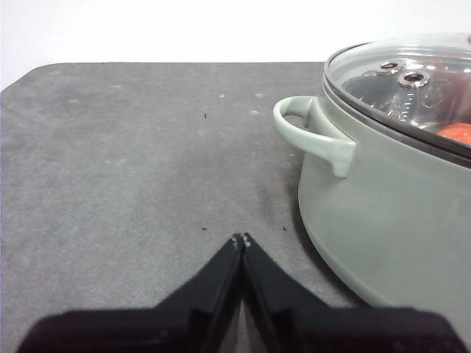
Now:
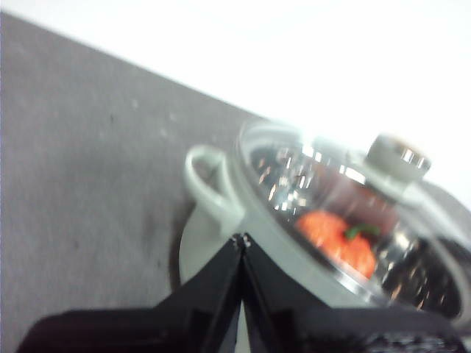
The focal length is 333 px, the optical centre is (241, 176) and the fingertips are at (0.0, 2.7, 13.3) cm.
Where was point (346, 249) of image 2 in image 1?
out of view
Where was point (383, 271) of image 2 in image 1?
out of view
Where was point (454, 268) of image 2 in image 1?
out of view
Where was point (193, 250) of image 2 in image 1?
[312, 204]
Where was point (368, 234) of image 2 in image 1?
out of view
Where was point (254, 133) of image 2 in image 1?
[341, 61]
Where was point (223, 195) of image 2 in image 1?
[325, 133]
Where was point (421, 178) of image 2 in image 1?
out of view
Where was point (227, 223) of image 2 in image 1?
[338, 157]
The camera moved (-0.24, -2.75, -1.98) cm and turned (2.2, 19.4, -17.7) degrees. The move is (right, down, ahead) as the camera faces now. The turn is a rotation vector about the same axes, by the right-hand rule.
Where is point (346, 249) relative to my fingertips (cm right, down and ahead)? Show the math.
In image 1: out of view, so can't triangulate
Depth by eye ≈ 30.0 cm
Right of the camera = (x − centre x) × depth ÷ focal length = (346 − 241) × 30.0 ÷ 333 = 9.5 cm
Down from the camera = (y − centre y) × depth ÷ focal length = (249 − 176) × 30.0 ÷ 333 = 6.6 cm
From the fingertips = (right, down, depth) − fingertips = (9.5, 6.6, 30.0) − (0.0, 2.7, 13.3) = (9.5, 3.9, 16.7) cm
Would closing now pinch that exact spot? no
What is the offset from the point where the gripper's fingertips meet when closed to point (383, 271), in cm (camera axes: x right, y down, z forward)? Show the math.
In image 1: out of view, so can't triangulate
Depth by eye ≈ 34.2 cm
Right of the camera = (x − centre x) × depth ÷ focal length = (383 − 241) × 34.2 ÷ 333 = 14.6 cm
Down from the camera = (y − centre y) × depth ÷ focal length = (271 − 176) × 34.2 ÷ 333 = 9.8 cm
From the fingertips = (right, down, depth) − fingertips = (14.6, 9.8, 34.2) − (0.0, 2.7, 13.3) = (14.6, 7.1, 20.9) cm
Would closing now pinch that exact spot? no
